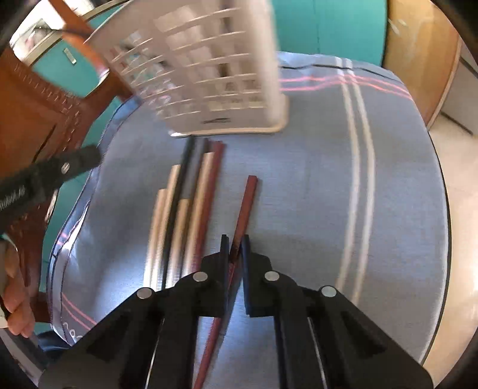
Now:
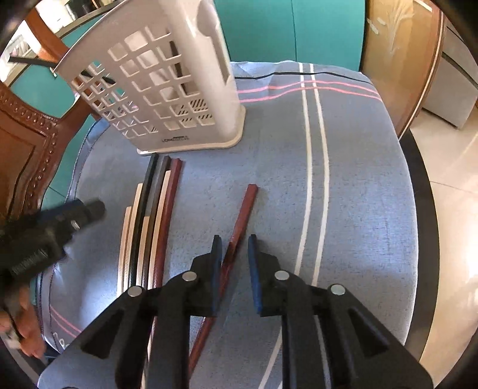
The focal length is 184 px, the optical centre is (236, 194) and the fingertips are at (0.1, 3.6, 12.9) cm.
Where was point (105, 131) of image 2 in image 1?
[134, 112]
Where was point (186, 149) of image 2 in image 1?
[227, 132]
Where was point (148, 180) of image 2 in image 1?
[183, 163]
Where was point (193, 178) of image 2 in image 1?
[237, 162]
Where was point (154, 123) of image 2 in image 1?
[195, 102]
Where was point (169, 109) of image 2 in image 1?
[215, 88]
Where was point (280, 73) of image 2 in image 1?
[318, 65]
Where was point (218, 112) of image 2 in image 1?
[269, 95]
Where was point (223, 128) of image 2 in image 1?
[272, 112]
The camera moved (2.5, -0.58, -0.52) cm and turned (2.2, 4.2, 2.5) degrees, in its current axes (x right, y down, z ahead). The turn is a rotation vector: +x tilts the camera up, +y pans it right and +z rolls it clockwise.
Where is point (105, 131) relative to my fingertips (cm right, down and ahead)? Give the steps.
Match in image 1: (134, 112)
Lens distortion: too large to triangulate
Estimated depth: about 19.3 cm
Right of the camera: about -17.8 cm
Down from the camera: about -8.6 cm
Offset = (right, down, depth) - fingertips = (-17.8, -8.6, 19.3) - (0.1, 3.6, 12.9) = (-17.9, -12.2, 6.4) cm
Would the fingertips close on that exact spot? no
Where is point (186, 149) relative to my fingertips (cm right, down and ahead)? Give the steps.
Match in image 1: (227, 132)
Lens distortion: too large to triangulate
Estimated depth: about 16.1 cm
Right of the camera: about -4.6 cm
Down from the camera: about -4.1 cm
Offset = (right, down, depth) - fingertips = (-4.6, -4.1, 16.1) - (0.1, 3.6, 12.9) = (-4.7, -7.7, 3.2) cm
Would the fingertips close on that exact spot? no
